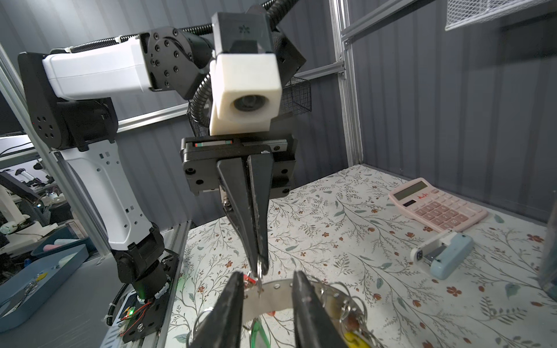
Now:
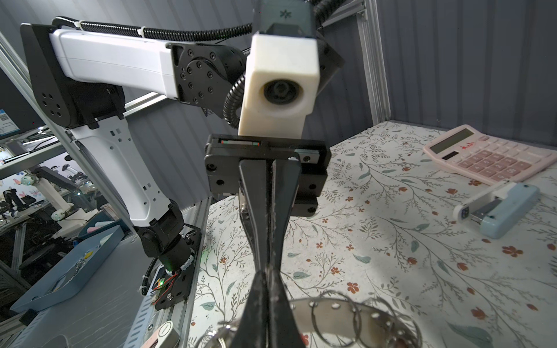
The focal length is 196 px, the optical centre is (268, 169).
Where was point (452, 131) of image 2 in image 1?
[411, 182]
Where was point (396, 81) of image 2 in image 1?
[368, 132]
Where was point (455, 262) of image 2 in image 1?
[411, 299]
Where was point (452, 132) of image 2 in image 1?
[411, 183]
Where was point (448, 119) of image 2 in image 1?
[409, 169]
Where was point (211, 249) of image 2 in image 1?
[188, 277]
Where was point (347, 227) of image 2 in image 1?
[322, 261]
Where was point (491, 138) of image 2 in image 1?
[440, 191]
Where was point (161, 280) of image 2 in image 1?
[131, 309]
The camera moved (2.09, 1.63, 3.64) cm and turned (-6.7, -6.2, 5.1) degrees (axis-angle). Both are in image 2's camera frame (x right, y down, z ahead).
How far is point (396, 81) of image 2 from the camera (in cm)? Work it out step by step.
Same point in image 1: (368, 132)
Lens distortion: small, but non-square pixels can throw off triangulation
Estimated depth ≈ 66.8 cm
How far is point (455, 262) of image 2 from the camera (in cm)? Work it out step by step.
Same point in image 1: (411, 299)
Lens distortion: small, but non-square pixels can throw off triangulation
Estimated depth ≈ 26.1 cm
